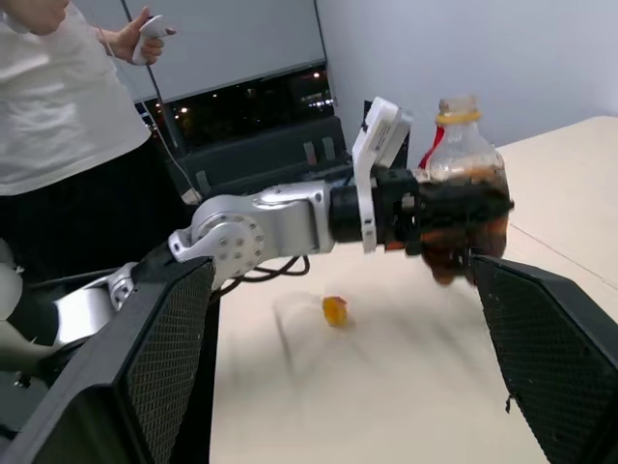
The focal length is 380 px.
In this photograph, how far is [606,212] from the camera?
0.444 metres

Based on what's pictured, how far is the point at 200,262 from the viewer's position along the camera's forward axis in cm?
9.6

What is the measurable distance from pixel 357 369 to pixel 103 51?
3.173 ft

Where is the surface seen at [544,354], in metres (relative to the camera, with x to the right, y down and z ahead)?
(0.047, 0.024, 0.073)

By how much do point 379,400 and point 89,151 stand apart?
34.43 inches

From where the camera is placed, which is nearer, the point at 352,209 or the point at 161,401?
the point at 161,401

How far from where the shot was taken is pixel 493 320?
0.093m

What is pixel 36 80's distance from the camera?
831 millimetres

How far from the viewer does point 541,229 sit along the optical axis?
1.465 ft

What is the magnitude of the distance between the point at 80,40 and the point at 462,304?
989mm

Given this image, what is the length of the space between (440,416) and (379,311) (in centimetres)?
12.6

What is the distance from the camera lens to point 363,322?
38.2 cm

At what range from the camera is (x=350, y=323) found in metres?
0.386

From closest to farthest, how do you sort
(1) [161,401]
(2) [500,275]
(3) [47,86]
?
(1) [161,401]
(2) [500,275]
(3) [47,86]

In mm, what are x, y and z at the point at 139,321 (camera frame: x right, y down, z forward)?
(-29, 16, 67)

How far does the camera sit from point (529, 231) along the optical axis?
1.471 feet

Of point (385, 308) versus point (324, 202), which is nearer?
point (324, 202)

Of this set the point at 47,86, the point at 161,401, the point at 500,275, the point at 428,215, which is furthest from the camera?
the point at 47,86

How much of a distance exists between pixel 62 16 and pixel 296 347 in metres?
0.912

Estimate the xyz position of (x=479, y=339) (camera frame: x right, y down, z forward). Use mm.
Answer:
(154, 94, 329)

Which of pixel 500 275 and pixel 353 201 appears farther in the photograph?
pixel 353 201

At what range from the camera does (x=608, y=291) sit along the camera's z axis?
13.38 inches
